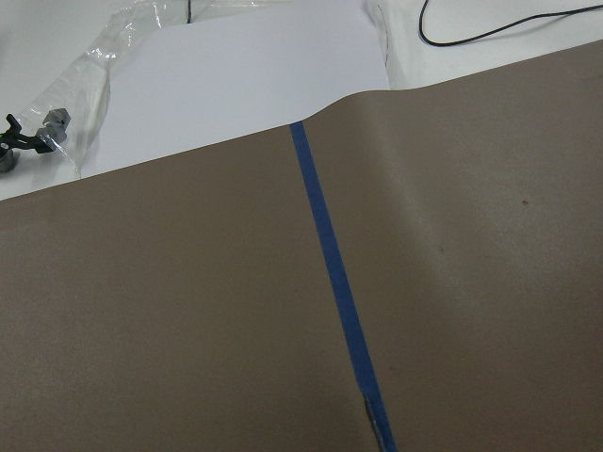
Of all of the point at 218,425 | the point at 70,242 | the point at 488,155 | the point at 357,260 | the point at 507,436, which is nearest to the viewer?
the point at 507,436

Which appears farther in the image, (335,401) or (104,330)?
(104,330)

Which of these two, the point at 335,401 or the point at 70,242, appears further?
the point at 70,242

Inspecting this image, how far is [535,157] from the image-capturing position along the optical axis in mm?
281

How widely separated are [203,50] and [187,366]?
0.44 meters

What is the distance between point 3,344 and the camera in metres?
0.28

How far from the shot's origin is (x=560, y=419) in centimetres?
20.4

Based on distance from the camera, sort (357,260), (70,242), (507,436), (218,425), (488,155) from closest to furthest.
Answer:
(507,436) < (218,425) < (357,260) < (488,155) < (70,242)

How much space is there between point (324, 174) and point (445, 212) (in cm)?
8.4

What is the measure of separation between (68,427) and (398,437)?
17.9 centimetres

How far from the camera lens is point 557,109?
29.8cm

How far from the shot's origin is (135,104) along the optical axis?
52.5 cm

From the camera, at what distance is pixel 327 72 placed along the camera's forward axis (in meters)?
0.49

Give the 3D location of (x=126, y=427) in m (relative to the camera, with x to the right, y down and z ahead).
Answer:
(-0.095, 0.108, 0.237)

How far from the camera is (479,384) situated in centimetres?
21.8

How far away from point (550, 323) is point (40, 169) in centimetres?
52.5

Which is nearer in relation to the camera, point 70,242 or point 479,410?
point 479,410

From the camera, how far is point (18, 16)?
0.69 metres

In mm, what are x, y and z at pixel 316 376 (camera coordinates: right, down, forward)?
(8, 79, 234)

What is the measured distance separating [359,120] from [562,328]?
0.19 meters

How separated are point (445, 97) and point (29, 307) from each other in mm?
322

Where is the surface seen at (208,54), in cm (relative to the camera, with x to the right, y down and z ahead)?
(-11.7, -21.9, 55.0)

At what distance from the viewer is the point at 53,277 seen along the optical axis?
0.30 m
